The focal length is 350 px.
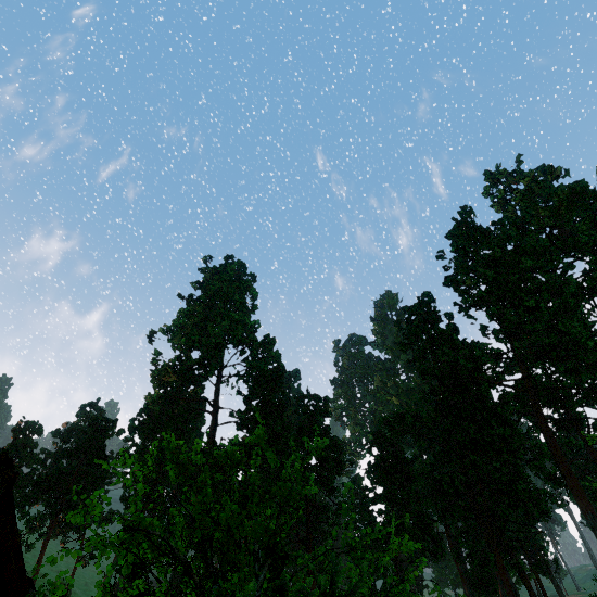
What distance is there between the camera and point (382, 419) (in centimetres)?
3916

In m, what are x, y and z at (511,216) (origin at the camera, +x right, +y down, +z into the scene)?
(27.88, -10.67, 47.28)

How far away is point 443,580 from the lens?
259 feet

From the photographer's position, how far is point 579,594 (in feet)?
255

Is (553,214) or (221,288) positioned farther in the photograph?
(221,288)

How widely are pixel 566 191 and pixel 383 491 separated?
35.2 metres

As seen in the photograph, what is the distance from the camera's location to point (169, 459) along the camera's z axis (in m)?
7.37

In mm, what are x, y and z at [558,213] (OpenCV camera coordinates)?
(24665, -8052, 34544)

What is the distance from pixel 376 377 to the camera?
80309 mm

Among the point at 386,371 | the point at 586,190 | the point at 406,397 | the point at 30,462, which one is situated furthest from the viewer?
the point at 386,371

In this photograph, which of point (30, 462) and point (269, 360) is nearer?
point (269, 360)

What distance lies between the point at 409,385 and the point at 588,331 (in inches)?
1482

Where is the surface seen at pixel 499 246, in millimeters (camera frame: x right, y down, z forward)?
(20478, -5199, 36708)

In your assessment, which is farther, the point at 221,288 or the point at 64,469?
the point at 221,288

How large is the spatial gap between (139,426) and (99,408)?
52.3 ft

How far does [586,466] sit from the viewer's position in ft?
179

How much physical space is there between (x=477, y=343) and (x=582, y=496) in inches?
665

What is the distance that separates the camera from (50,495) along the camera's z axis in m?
40.0

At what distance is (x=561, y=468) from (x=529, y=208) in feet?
103

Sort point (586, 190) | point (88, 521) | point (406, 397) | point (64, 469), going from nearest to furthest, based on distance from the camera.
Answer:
point (88, 521), point (586, 190), point (64, 469), point (406, 397)

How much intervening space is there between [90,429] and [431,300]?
47.8 meters

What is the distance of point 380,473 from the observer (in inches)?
1493

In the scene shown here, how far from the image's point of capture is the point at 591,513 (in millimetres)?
25364
